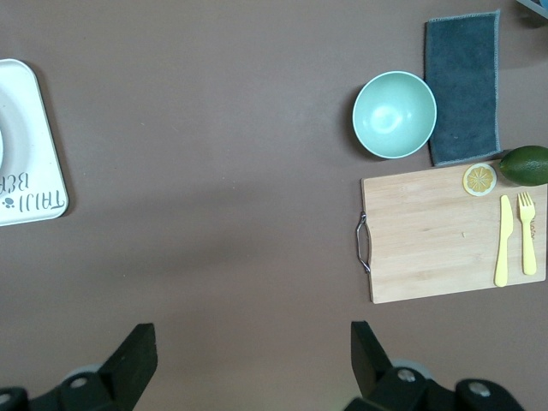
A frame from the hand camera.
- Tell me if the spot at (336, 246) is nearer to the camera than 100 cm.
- yes
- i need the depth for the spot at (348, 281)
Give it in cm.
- 62.0 cm
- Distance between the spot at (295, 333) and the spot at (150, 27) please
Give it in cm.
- 59.7 cm
